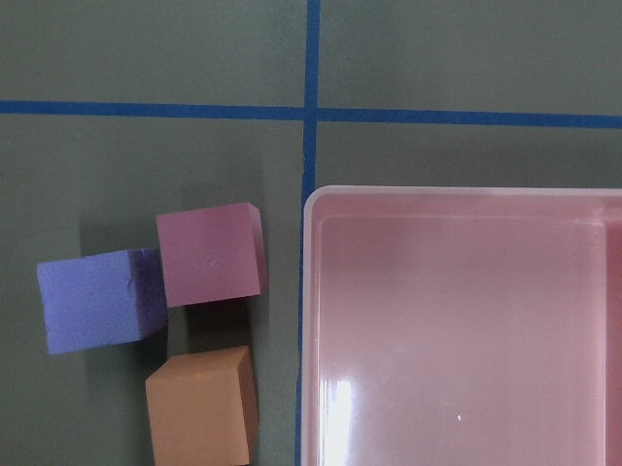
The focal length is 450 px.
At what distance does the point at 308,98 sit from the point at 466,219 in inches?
6.13

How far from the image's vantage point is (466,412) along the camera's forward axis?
34.8 centimetres

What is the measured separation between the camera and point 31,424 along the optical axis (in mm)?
345

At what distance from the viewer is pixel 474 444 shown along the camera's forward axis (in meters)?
0.35

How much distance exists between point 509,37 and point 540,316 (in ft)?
0.73

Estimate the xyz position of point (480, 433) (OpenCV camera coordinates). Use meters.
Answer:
(0.131, 0.157, 0.347)

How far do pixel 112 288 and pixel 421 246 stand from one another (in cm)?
22.3

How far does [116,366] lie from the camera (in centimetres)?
34.7

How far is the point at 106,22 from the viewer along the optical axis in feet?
1.14

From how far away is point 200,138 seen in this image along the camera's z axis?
1.145 ft

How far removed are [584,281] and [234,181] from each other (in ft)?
0.94

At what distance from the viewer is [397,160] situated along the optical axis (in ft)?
1.15

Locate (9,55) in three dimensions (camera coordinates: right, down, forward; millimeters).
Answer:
(-235, -137, 347)

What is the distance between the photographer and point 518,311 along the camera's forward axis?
0.35 meters

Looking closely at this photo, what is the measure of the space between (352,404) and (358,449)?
3.5cm

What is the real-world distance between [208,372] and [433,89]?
10.53 inches

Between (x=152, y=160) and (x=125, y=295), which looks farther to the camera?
(x=152, y=160)

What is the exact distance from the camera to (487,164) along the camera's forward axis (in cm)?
35.2

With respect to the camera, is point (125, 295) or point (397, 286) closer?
point (125, 295)

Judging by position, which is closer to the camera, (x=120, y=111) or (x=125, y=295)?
(x=125, y=295)

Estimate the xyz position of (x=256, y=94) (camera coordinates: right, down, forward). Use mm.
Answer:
(-43, -107, 350)
